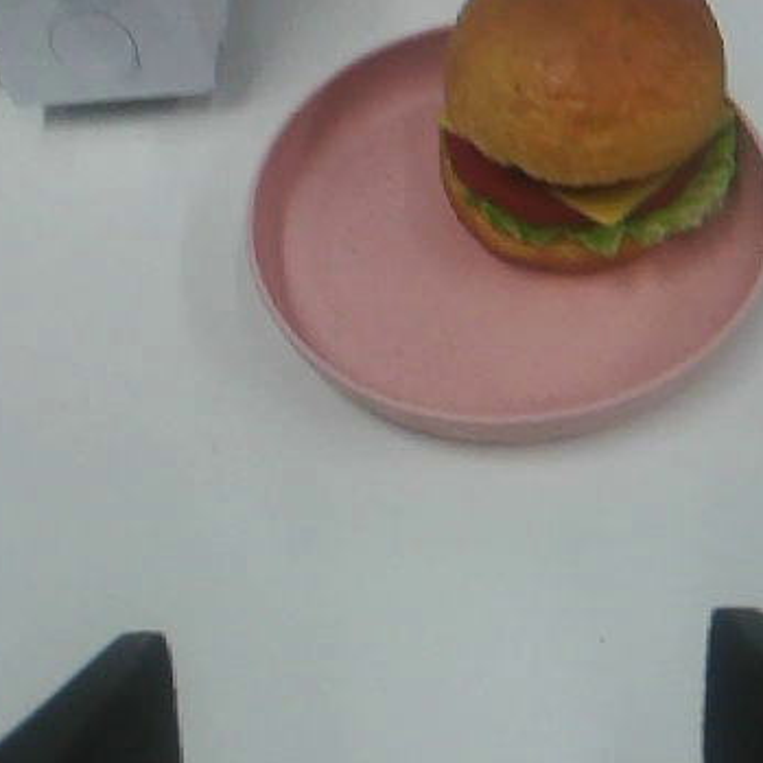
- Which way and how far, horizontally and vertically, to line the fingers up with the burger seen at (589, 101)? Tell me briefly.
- Just 0.063 meters right and 0.038 meters up.
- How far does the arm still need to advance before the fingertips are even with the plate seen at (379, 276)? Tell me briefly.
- Close to 0.337 meters.
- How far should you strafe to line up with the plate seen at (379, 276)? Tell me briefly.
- 0.011 meters left or so.
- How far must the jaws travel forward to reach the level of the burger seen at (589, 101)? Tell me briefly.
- Approximately 0.289 meters.
